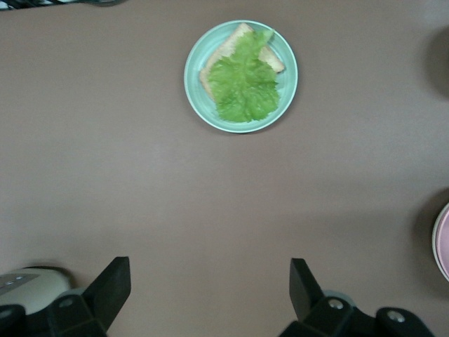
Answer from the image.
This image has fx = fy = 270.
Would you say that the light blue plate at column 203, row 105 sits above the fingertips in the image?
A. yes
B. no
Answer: A
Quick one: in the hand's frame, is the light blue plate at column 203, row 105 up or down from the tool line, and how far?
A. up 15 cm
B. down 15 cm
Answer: A
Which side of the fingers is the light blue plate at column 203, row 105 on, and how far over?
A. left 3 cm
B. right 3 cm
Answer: A
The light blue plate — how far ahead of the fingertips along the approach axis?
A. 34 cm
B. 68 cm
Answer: A
